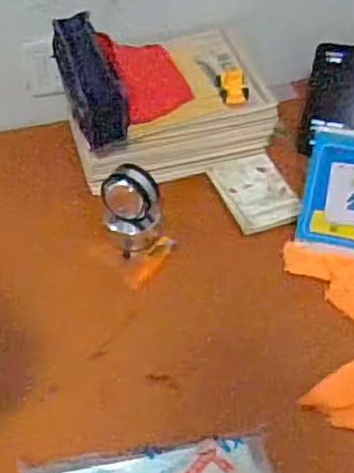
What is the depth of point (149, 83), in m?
0.807
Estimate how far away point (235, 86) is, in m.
0.856
